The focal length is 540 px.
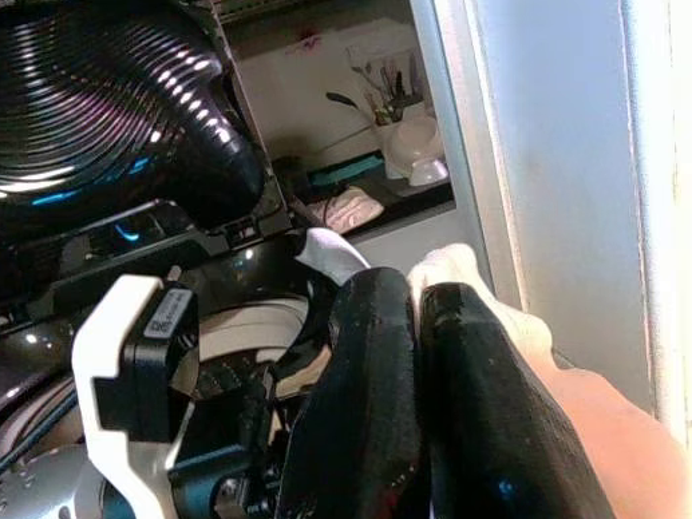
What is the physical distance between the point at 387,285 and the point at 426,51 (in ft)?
0.971

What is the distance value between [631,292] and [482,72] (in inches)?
6.22

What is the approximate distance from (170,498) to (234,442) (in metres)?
0.030

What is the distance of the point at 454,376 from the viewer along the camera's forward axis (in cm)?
6.9

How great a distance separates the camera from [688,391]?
27.2cm

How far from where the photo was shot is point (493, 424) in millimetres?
60

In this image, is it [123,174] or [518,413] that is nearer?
[518,413]

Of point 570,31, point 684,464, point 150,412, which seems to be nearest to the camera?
point 684,464

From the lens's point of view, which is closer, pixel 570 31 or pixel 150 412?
pixel 150 412

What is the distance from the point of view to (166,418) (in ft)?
0.546

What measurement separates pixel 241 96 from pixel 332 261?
10.75 inches

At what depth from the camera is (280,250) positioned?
759mm

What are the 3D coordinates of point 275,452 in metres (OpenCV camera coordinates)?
(-0.026, 0.070, 0.197)

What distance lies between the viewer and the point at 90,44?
65.7 cm

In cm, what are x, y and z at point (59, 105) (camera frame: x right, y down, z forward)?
(-34.2, -18.5, 66.4)

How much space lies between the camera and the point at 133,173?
70.3cm

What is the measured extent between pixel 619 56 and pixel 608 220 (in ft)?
0.255

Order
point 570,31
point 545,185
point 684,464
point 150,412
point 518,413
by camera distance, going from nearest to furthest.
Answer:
point 518,413 → point 684,464 → point 150,412 → point 570,31 → point 545,185

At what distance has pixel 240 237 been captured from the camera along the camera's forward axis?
30.30 inches

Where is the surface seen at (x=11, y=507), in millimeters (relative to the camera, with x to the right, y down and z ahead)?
(-128, 95, 212)

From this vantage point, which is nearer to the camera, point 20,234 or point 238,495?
point 238,495

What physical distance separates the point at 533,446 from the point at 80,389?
143 mm

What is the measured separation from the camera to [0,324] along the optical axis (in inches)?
29.44
